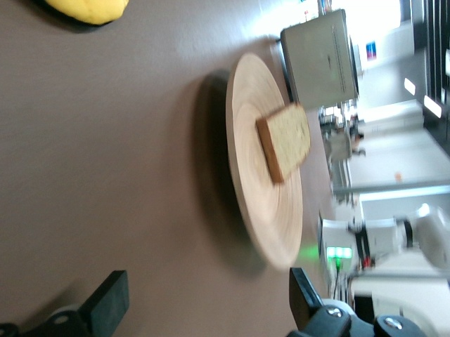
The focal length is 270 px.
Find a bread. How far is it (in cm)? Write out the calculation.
Location: (283, 131)
Endpoints: (278, 111), (294, 168)
Size in the image = sqrt((294 - 278)^2 + (168 - 111)^2) = 59 px
Actual size: about 10.0 cm
Distance = focal length * actual size / size in the image = 270 * 10.0 / 59 = 45.8 cm
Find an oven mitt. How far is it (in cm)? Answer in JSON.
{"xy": [93, 12], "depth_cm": 16.3}
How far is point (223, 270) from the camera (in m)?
0.297
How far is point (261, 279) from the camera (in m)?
0.389
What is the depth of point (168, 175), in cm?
23.4
